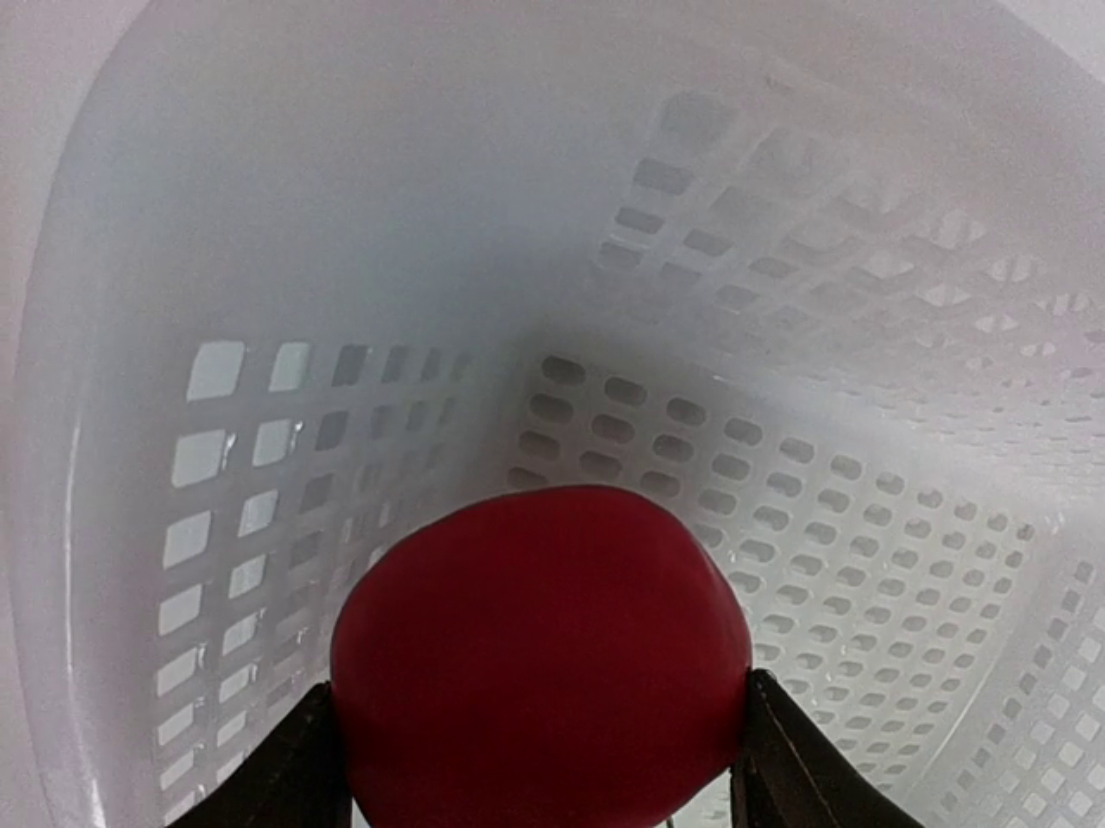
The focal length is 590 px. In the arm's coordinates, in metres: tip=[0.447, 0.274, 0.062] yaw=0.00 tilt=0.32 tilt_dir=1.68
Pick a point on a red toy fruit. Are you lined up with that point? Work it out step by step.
Red toy fruit: at (536, 656)
Going straight down, the gripper lands at: (536, 717)
Gap right in the image ≈ 0.000 m
Gap up in the image ≈ 0.018 m
Image right, in the arm's axes = (cos(yaw), sin(yaw)) = (cos(0.00), sin(0.00)) = (1.000, 0.000)
Image up, in the arm's axes = (-sin(yaw), cos(yaw)) = (0.000, 1.000)
Move = gap right × image right + gap up × image up = 0.000 × (1.000, 0.000) + 0.018 × (0.000, 1.000) = (0.000, 0.018) m
Goal = tip + move = (0.447, 0.274) + (0.000, 0.018) = (0.447, 0.292) m
Length of the move = √(0.000² + 0.018²) = 0.018 m
Lined up (within 0.02 m)? 0.018 < 0.02, so yes
